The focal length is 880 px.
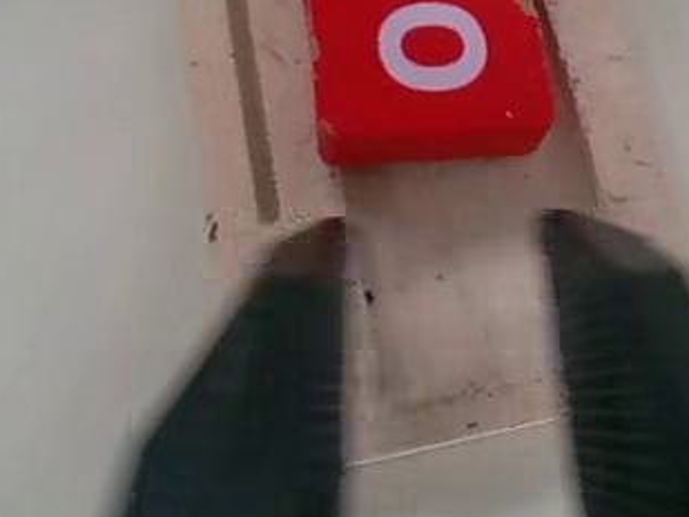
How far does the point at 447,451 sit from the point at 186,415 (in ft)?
0.175

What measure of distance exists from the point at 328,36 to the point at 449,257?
32mm

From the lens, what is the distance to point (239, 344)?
7.7 cm

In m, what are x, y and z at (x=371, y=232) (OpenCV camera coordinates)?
(0.004, -0.003, 0.114)

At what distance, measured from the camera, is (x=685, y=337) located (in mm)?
70

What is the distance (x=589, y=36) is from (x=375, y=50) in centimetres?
3.1

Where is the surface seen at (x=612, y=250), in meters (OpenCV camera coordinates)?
(0.025, -0.001, 0.082)

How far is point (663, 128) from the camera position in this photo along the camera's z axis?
4.94 inches

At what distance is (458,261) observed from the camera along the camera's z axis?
0.369 ft

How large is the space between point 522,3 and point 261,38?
3.6cm

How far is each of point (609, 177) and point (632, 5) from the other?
0.121 ft

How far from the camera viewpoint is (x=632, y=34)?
0.427 feet

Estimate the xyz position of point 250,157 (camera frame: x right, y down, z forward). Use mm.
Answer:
(-12, -13, 115)

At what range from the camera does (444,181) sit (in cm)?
11.5

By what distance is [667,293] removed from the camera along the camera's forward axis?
74 mm

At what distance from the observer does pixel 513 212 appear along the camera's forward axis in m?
0.113

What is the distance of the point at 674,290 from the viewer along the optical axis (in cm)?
7.5

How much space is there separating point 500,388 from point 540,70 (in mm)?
39
